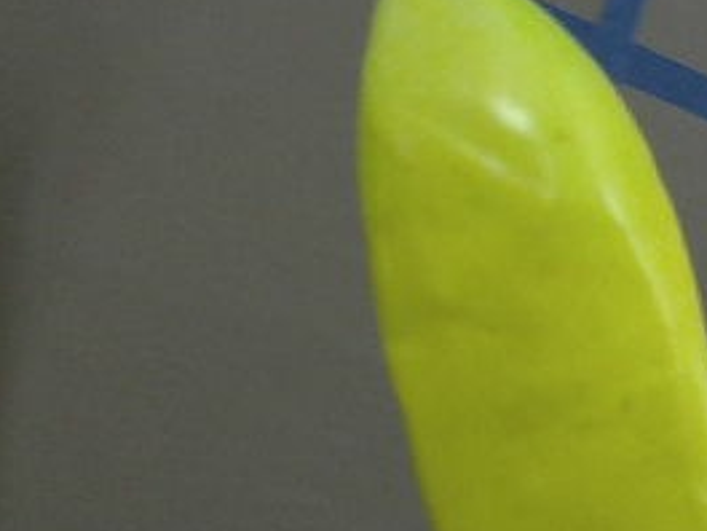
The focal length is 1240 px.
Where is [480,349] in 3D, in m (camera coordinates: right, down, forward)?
(0.015, 0.010, 0.143)

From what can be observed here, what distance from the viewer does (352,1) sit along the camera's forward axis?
268 mm

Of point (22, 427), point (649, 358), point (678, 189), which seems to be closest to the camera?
point (649, 358)

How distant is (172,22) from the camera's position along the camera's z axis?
260 mm

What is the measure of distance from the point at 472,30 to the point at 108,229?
0.135 m

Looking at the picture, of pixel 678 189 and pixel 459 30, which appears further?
pixel 678 189

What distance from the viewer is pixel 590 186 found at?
14.0 cm

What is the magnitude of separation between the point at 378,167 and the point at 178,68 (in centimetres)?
12.3

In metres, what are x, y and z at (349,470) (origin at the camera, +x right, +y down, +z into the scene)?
(0.000, 0.044, 0.277)

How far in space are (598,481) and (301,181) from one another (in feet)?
0.464

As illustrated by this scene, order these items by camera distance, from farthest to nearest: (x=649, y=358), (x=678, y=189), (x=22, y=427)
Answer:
(x=678, y=189)
(x=22, y=427)
(x=649, y=358)

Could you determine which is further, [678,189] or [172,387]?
[678,189]

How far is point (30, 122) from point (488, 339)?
0.143 meters

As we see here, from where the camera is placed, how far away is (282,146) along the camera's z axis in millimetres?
268

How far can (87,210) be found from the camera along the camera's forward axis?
26.0cm

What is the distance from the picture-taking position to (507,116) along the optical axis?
14.0 cm

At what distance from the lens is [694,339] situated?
0.480ft

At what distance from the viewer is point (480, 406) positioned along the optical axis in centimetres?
14.4

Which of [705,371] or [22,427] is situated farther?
[22,427]

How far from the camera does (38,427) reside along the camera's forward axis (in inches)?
10.32

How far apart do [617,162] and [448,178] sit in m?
0.020

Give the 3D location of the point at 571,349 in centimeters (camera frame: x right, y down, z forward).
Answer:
(2.5, 1.0, 14.0)

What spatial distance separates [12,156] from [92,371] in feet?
0.149
